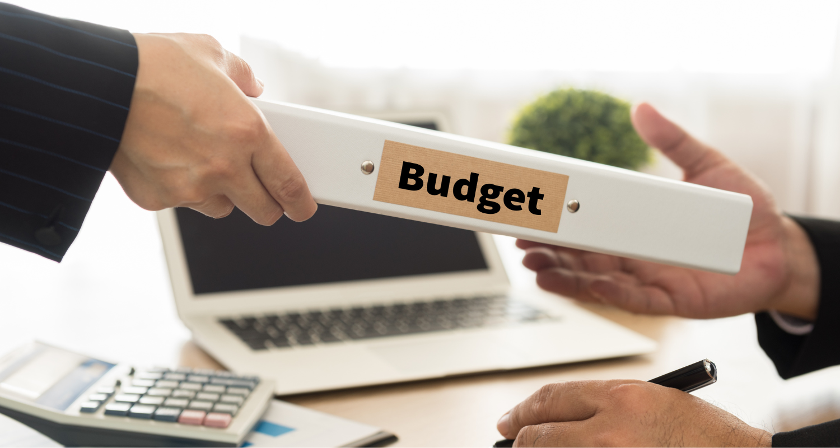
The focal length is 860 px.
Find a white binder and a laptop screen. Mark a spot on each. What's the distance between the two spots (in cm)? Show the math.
White binder: pixel (515, 190), depth ≈ 48.1 cm
Laptop screen: pixel (319, 250), depth ≈ 77.1 cm
Offset in the image plane ≈ 14.9 cm
Depth offset = 77.1 − 48.1 = 29.0 cm
Distance = √(offset in the image plane² + depth offset²) = √(14.9² + 29.0²) = 32.6 cm
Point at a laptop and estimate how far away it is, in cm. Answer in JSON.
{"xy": [366, 301], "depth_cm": 75.0}
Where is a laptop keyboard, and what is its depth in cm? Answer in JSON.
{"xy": [378, 321], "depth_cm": 70.0}
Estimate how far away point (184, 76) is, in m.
0.450
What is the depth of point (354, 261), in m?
0.774
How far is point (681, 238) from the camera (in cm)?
49.4
